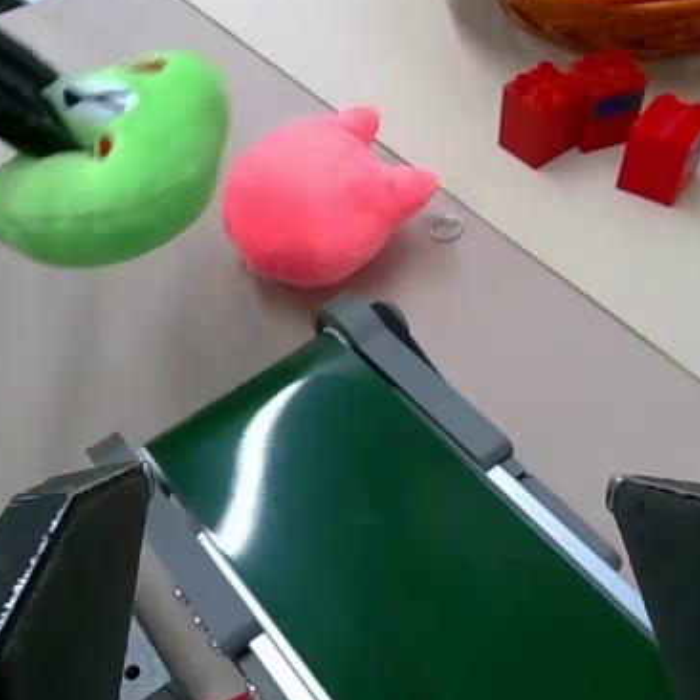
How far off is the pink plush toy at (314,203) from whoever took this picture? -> Approximately 34.3 centimeters.
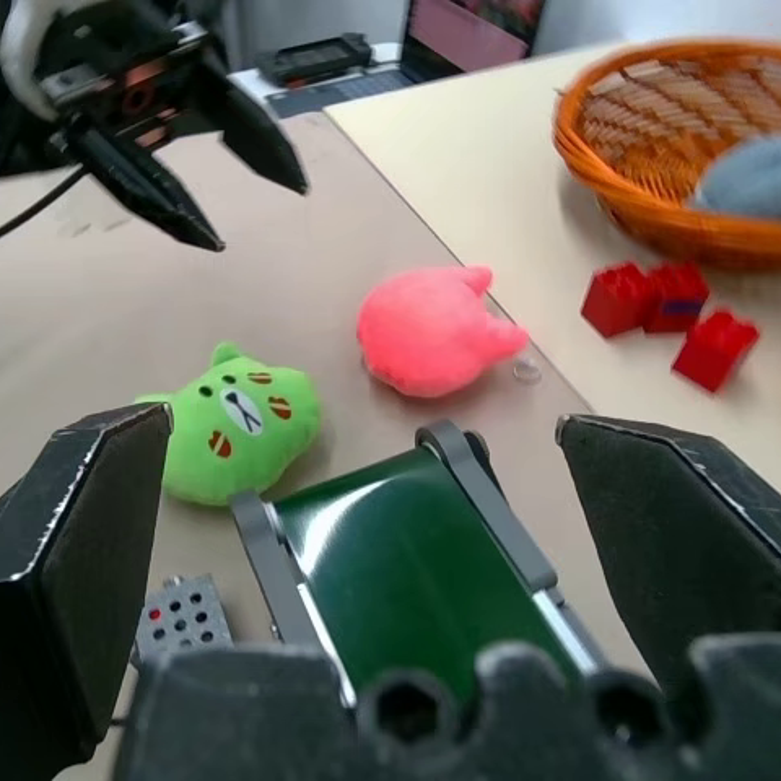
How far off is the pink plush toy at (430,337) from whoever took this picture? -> Approximately 37.6 centimeters.
